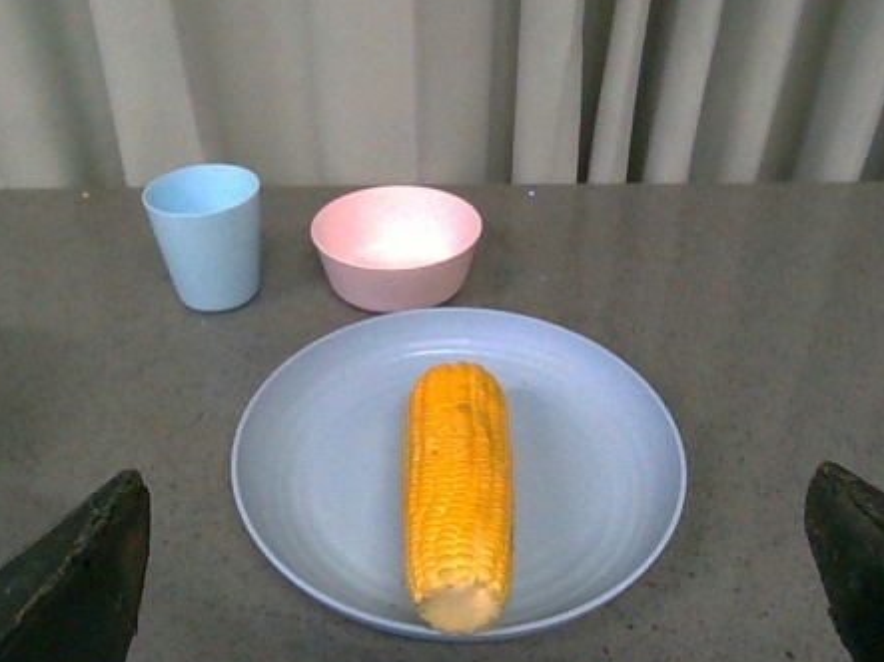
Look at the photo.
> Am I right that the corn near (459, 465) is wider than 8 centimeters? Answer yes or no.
no
